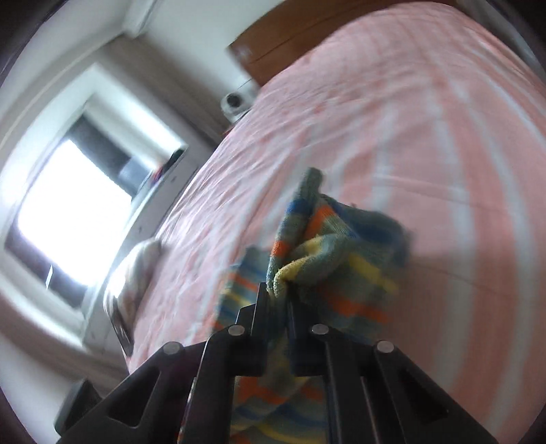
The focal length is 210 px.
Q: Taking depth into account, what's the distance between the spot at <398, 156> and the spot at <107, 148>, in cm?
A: 306.6 cm
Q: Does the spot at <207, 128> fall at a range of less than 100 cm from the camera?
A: no
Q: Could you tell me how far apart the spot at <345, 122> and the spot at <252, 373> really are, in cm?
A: 48.6 cm
